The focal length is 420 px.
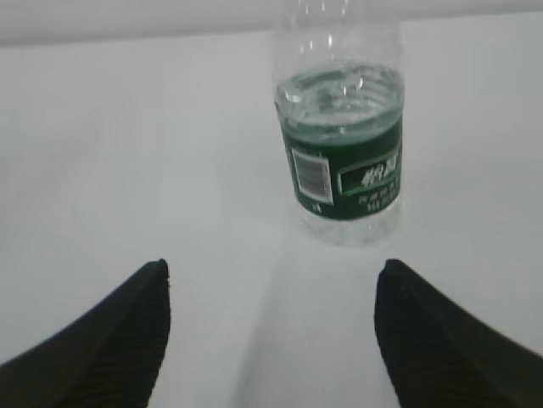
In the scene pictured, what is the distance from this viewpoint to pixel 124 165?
1.126ft

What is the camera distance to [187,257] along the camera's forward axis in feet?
0.840

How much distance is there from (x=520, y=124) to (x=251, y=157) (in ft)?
0.637

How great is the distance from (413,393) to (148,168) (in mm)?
282

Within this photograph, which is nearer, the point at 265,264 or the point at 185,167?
the point at 265,264

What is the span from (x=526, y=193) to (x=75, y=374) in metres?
0.259

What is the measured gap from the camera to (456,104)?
1.077 feet

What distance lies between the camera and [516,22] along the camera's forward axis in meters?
0.410

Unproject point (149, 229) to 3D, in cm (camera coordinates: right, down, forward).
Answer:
(-8.3, 2.8, 28.1)

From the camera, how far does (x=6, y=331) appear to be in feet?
0.779

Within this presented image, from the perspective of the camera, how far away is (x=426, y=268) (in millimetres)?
223

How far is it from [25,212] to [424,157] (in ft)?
0.970

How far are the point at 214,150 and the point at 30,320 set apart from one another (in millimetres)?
171

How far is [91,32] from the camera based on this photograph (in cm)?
56.9

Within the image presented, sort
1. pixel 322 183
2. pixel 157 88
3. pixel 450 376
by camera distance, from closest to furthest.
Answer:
pixel 450 376, pixel 322 183, pixel 157 88

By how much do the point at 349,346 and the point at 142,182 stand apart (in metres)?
0.202

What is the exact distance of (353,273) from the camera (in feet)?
0.744

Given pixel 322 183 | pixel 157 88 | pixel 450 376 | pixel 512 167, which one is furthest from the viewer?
pixel 157 88

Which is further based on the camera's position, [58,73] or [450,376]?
[58,73]

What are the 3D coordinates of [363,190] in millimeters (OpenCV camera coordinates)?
(44, 1, 205)

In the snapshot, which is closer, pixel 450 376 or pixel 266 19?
pixel 450 376

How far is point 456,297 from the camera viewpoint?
0.208 meters

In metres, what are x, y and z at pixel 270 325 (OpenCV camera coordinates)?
(-0.002, 0.070, 0.212)
